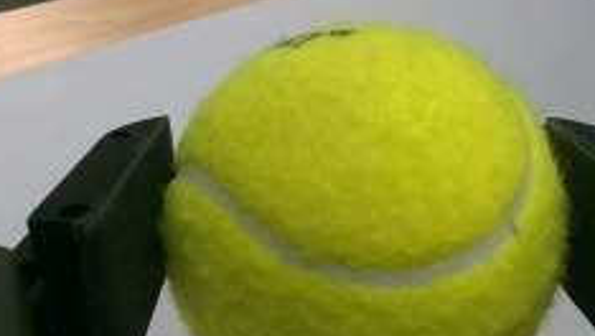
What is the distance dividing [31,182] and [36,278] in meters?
0.26

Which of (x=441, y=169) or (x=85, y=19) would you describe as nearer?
(x=441, y=169)

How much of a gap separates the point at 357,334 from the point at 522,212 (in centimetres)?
2.5

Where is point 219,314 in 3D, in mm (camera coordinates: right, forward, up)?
(-10, 69, -18)

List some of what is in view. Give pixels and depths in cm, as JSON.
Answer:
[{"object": "tennis ball", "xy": [364, 225], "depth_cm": 6.1}]

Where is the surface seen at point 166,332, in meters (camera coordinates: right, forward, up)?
(-0.060, 0.252, -0.076)

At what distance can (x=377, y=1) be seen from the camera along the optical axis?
0.48 meters

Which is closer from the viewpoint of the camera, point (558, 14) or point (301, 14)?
point (301, 14)

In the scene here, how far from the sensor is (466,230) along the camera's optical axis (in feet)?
0.20

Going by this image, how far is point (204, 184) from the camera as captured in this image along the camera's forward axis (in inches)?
2.78

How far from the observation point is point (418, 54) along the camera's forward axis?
7.2cm

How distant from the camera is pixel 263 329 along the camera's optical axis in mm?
65

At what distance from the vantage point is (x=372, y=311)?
0.200 feet

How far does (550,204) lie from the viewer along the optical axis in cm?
7.1

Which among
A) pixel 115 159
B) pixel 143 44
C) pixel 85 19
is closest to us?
pixel 115 159

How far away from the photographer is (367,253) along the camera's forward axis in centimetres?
6.1
